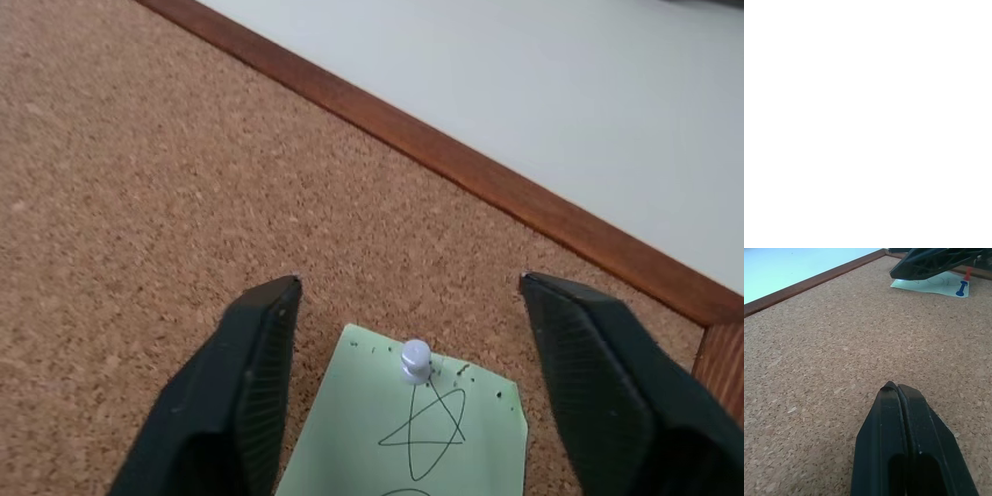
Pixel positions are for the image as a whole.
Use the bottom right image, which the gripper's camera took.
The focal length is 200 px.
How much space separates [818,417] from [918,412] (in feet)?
0.173

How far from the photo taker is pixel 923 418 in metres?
0.069

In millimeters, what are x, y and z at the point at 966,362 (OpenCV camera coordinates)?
(62, -6, 123)

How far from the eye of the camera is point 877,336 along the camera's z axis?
14.6 centimetres

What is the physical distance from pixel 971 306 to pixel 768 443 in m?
0.177

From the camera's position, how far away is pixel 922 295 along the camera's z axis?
187 millimetres

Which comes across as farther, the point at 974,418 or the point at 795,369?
the point at 795,369

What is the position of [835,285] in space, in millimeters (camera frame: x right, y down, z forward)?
(-33, -89, 210)

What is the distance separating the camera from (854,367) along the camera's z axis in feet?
0.410

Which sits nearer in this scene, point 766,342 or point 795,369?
point 795,369

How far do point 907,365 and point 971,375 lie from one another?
0.037 meters

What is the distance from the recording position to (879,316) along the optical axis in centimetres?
16.4

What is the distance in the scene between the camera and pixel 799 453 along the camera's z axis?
0.295ft

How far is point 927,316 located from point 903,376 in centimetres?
7.0

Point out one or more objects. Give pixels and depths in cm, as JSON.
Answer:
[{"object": "blue pushpin", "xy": [961, 289], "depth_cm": 19.0}]

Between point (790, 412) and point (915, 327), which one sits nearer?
point (790, 412)

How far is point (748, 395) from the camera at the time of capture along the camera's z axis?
0.375 feet

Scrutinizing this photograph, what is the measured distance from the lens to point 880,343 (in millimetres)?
139
